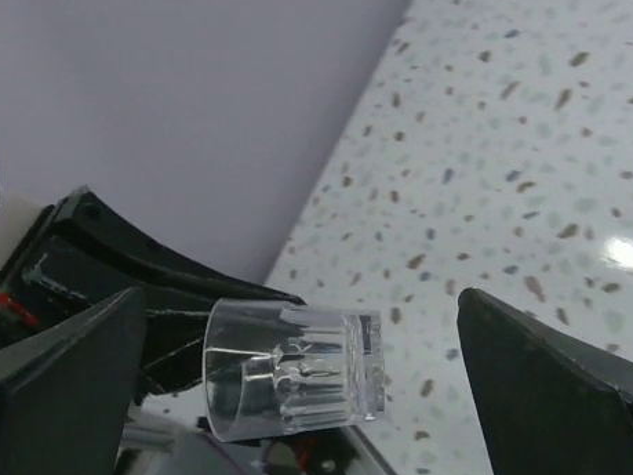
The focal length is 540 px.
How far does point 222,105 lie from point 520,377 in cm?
74.0

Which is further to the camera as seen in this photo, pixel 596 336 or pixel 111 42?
pixel 111 42

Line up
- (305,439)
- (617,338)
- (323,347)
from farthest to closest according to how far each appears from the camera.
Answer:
1. (305,439)
2. (617,338)
3. (323,347)

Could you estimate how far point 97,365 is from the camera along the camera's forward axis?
11.3 cm

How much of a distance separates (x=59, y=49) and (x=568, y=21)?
1.969 feet

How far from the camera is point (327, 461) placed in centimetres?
62.4

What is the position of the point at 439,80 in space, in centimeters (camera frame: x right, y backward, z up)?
(16.2, -71.7, 20.7)

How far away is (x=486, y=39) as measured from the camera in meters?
0.675

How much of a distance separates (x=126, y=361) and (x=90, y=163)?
26.45 inches

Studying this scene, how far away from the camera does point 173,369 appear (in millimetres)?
261

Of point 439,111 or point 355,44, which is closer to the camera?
point 439,111

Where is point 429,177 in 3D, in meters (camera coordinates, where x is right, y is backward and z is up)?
(0.138, -0.670, 0.074)

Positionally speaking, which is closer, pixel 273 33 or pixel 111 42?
pixel 111 42

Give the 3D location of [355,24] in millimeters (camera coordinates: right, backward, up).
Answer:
(59, -839, 330)

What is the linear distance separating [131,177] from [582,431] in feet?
2.486

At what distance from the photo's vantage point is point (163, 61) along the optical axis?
731 mm

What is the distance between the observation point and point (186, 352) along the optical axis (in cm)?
25.7

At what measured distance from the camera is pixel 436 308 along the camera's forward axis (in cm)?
59.2

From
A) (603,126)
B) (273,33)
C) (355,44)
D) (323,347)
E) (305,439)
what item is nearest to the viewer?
(323,347)

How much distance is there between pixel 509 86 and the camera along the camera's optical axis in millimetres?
617

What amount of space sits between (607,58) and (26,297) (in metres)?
0.548

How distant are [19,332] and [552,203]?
46.8 centimetres

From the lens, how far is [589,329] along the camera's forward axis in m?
0.458
